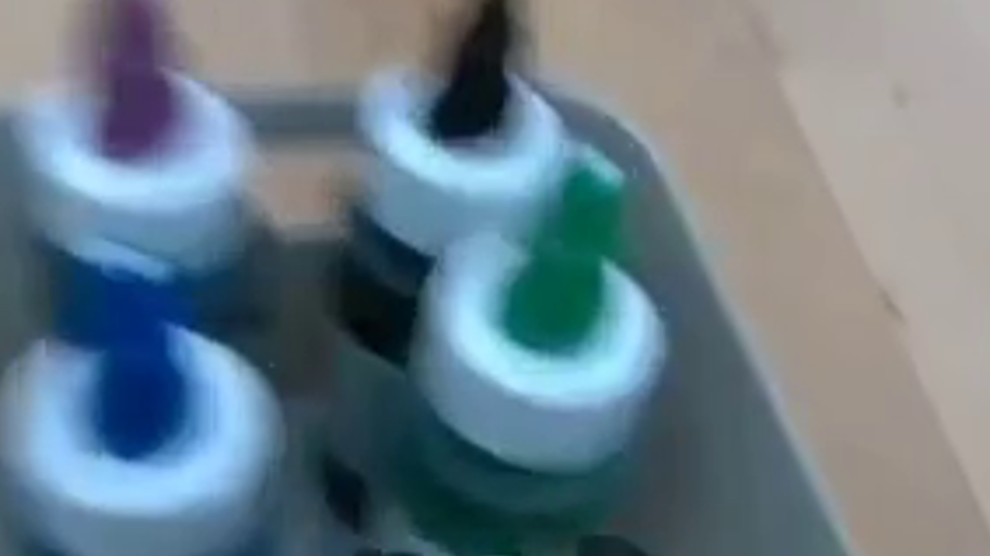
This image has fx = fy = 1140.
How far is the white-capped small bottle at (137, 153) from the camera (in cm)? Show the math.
Actual size ≈ 3.0 cm
Opposite edges: (30, 166), (252, 141)
Apparent size = √((252 - 30)² + (166 - 141)²) = 223 px
Depth = focal length · actual size / apparent size = 1140 · 3.0 / 223 = 15.3 cm
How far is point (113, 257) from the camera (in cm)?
15.1
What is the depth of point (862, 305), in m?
0.284
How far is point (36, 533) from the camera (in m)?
0.133
